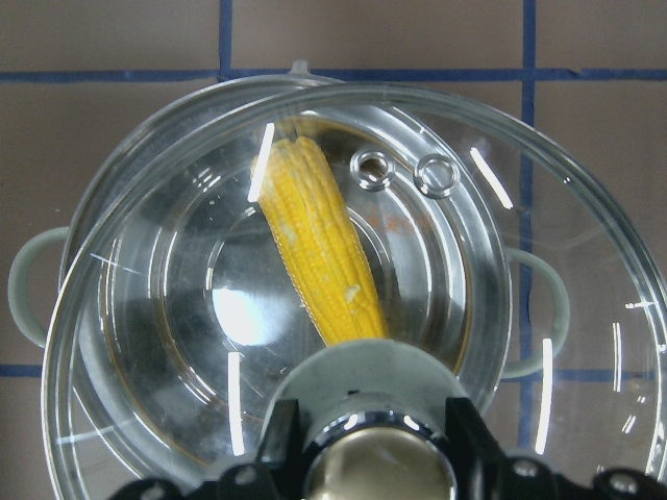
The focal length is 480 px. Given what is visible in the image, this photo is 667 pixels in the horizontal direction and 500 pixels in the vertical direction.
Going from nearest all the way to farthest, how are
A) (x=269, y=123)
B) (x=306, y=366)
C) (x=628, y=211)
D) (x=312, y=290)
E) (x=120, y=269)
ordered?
1. (x=306, y=366)
2. (x=269, y=123)
3. (x=120, y=269)
4. (x=312, y=290)
5. (x=628, y=211)

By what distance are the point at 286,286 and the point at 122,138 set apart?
0.657ft

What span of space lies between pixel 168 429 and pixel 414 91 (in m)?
0.205

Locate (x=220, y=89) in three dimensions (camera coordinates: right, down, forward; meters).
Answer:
(-0.061, -0.085, 0.255)

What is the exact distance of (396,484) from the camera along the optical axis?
12.9cm

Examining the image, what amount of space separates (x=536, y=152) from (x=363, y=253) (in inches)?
4.82

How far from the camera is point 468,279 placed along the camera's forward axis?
10.95 inches

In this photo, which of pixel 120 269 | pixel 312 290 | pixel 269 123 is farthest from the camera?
pixel 312 290

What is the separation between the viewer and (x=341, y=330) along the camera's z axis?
290 mm

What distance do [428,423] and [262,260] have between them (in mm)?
176

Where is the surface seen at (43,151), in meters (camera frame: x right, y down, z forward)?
(-0.236, -0.080, 0.390)

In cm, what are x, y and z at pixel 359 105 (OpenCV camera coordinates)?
(1.0, -6.2, 20.7)

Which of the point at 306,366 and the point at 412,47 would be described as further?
the point at 412,47

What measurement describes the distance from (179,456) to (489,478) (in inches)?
7.24

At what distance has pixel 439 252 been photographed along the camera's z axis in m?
0.283

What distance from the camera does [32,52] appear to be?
38.9 centimetres

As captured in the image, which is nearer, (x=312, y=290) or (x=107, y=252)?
(x=107, y=252)

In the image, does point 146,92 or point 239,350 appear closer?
point 239,350

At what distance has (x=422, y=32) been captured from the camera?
38.1 centimetres

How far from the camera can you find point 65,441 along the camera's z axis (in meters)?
0.196

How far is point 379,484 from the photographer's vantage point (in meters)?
0.129

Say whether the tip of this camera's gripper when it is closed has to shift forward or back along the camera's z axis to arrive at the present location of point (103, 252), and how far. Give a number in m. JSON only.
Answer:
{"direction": "forward", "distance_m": 0.045}

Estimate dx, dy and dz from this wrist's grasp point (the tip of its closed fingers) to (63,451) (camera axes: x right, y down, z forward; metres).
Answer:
(-0.121, 0.023, 0.034)

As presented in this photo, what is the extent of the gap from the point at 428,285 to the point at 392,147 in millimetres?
94

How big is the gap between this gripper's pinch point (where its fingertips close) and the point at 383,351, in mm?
24

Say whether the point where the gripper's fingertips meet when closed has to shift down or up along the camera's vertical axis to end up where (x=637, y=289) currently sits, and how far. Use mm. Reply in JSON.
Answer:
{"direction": "up", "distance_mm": 42}

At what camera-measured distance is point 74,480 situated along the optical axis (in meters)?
0.193
